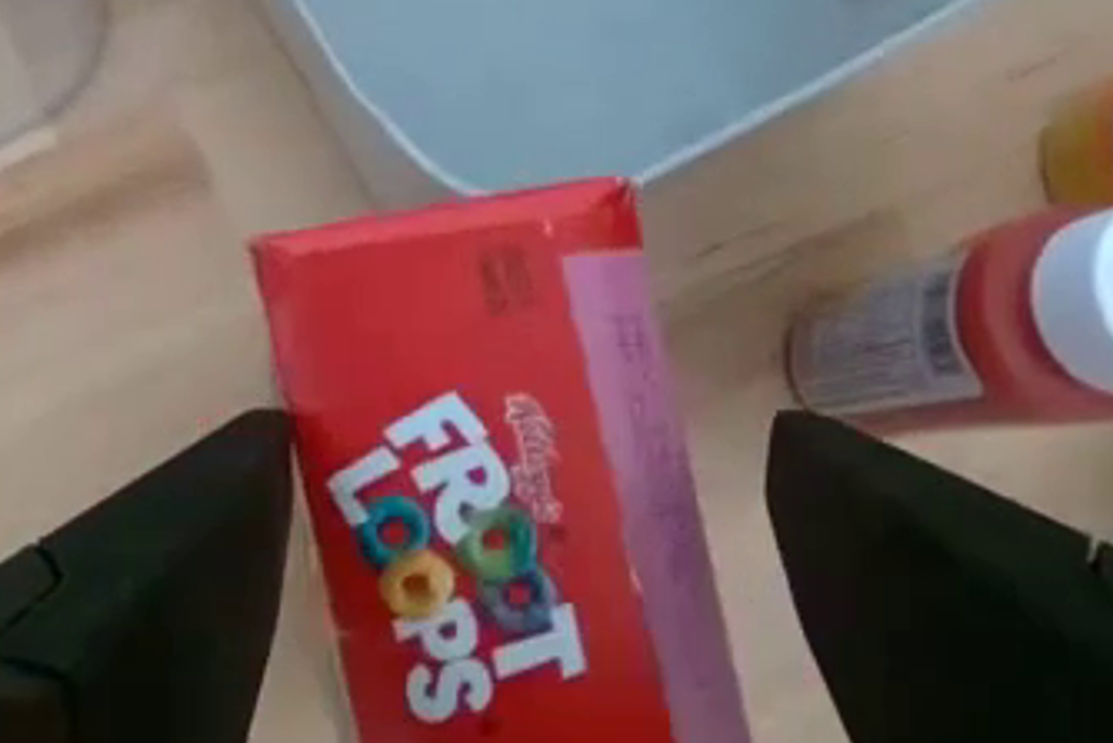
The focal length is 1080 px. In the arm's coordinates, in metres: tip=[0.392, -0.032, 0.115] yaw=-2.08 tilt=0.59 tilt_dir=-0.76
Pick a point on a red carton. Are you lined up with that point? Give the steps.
Red carton: at (471, 354)
Going straight down, the gripper lands at: (538, 467)
Offset right in the image: about -0.009 m
Offset up in the image: about 0.010 m
Image right, in the arm's axes = (cos(yaw), sin(yaw)) = (cos(-2.08), sin(-2.08)) = (-0.487, -0.873)
Image up, in the arm's axes = (-sin(yaw), cos(yaw)) = (0.873, -0.487)
Move = offset right * image right + offset up * image up = -0.009 * (-0.487, -0.873) + 0.010 * (0.873, -0.487) = (0.013, 0.003) m
Target = tip + move = (0.392, -0.032) + (0.013, 0.003) = (0.405, -0.029) m
Distance to move = sqrt(0.013^2 + 0.003^2) = 0.013 m
Lined up (within 0.02 m)? 0.013 < 0.02, so yes
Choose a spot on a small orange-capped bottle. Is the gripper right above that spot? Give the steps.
Small orange-capped bottle: at (1101, 308)
Going straight down, the gripper lands at: (538, 467)
Offset right in the image: about 0.088 m
Offset up in the image: about 0.024 m
Image right, in the arm's axes = (cos(yaw), sin(yaw)) = (cos(-2.08), sin(-2.08)) = (-0.487, -0.873)
Image up, in the arm's axes = (-sin(yaw), cos(yaw)) = (0.873, -0.487)
Move = offset right * image right + offset up * image up = 0.088 * (-0.487, -0.873) + 0.024 * (0.873, -0.487) = (-0.022, -0.089) m
Target = tip + move = (0.392, -0.032) + (-0.022, -0.089) = (0.370, -0.121) m
Distance to move = sqrt((-0.022)^2 + (-0.089)^2) = 0.092 m
Lined up (within 0.02 m)? 0.092 >= 0.02, so no
